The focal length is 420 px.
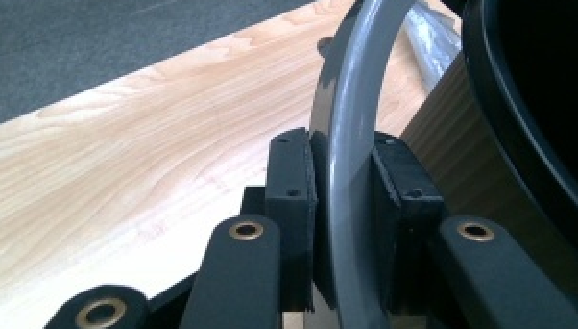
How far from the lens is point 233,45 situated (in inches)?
19.87

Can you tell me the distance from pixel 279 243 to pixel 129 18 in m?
1.459

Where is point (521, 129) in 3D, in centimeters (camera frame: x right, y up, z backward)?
(8.8, 1.3, -15.4)

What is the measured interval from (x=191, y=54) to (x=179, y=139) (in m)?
0.117

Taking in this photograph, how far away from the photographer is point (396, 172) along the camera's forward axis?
0.081 metres

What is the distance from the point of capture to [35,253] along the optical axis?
341mm

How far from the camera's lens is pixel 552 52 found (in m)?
0.285

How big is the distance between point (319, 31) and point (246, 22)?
97.6 cm

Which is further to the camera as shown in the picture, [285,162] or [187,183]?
[187,183]

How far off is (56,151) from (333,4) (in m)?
0.406

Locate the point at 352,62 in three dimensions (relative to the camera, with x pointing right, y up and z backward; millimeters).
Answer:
(14, 23, -91)

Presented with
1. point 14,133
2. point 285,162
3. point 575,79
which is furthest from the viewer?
point 14,133

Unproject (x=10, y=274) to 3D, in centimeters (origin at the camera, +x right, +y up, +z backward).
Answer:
(-21.5, -8.4, -33.0)

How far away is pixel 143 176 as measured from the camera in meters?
0.395

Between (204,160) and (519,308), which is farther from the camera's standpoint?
(204,160)

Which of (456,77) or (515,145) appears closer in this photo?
(515,145)

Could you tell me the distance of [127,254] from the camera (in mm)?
358

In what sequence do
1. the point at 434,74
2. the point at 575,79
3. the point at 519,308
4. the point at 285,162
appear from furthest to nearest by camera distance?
the point at 434,74 → the point at 575,79 → the point at 285,162 → the point at 519,308

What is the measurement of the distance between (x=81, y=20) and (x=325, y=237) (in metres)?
1.457

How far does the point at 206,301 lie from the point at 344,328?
0.031 m

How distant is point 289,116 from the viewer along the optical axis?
1.544ft

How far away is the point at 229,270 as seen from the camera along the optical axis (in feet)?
0.205

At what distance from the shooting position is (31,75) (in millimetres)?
1158
